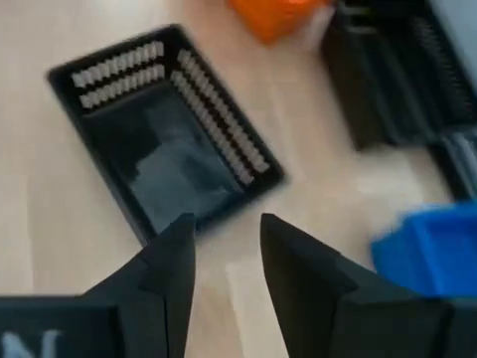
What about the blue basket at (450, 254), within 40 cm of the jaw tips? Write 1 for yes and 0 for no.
1
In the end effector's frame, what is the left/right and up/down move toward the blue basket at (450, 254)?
right by 20.8 cm; down by 10.3 cm
